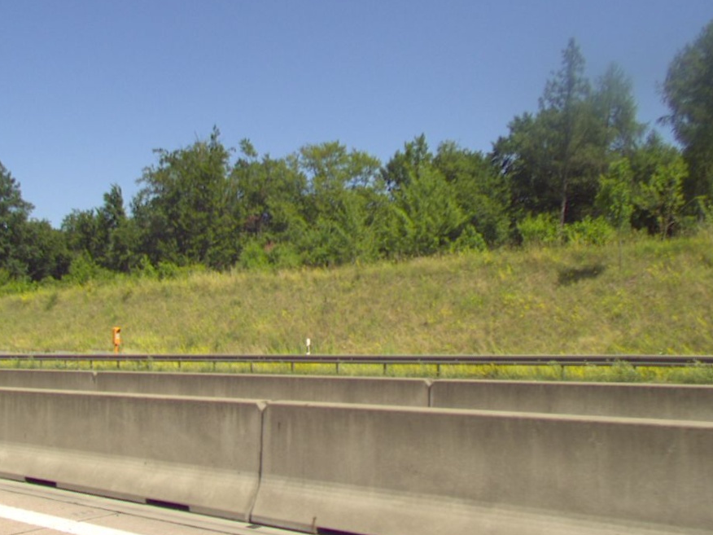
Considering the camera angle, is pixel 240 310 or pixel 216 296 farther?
pixel 216 296

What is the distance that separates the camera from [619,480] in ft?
17.6

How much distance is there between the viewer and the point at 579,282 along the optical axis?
111ft

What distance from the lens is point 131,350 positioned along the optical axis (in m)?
41.7

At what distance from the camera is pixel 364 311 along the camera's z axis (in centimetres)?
3758

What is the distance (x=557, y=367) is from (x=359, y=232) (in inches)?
843

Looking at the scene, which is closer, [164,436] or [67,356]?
[164,436]

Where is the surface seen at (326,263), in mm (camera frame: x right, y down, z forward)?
(-1751, -209, 45513)

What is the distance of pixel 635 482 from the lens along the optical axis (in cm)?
535

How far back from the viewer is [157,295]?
48.6 m

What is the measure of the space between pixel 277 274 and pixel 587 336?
23.5 meters

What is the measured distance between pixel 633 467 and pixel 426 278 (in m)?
33.3

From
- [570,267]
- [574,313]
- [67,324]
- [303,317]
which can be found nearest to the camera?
[574,313]

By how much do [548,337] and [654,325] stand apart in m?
3.51

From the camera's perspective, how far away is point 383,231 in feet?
145

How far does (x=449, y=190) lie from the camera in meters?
42.9

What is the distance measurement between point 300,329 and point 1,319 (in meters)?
28.8

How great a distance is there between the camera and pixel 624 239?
123 feet

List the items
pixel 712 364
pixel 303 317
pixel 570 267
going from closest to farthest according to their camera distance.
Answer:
1. pixel 712 364
2. pixel 570 267
3. pixel 303 317

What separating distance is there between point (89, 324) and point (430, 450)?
149ft

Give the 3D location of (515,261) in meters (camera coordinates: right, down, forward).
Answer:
(6.71, -0.16, 36.90)

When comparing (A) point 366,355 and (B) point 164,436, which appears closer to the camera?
(B) point 164,436

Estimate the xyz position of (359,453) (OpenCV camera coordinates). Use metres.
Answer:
(0.01, 1.41, 6.36)
